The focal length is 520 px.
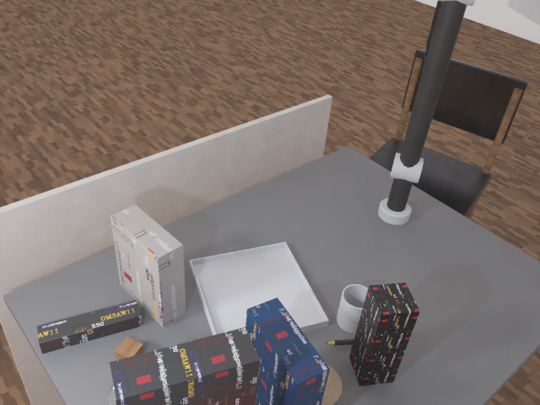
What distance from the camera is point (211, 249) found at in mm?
1307

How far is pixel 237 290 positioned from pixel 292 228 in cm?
27.1

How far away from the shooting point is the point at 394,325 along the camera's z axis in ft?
3.03

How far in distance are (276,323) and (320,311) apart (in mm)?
315

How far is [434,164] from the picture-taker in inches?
82.57

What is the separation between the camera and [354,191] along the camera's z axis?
5.074 feet

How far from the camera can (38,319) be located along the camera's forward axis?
1.10 meters

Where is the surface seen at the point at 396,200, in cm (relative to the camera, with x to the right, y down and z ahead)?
(34.1, -0.6, 140.6)

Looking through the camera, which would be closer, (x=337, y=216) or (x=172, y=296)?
(x=172, y=296)

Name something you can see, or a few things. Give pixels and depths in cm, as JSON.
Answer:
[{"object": "box", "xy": [284, 358], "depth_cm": 81.5}, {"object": "tray", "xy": [253, 286], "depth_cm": 121.5}]

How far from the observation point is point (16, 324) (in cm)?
135.3

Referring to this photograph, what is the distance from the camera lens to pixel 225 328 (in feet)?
3.65

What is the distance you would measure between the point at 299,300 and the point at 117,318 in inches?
15.70

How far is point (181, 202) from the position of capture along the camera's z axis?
1.53 meters

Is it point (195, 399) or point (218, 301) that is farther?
point (218, 301)

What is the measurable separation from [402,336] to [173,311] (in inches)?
18.55

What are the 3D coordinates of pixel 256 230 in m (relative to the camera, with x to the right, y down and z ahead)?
(-0.037, 0.074, 1.376)

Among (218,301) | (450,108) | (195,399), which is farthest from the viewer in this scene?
(450,108)
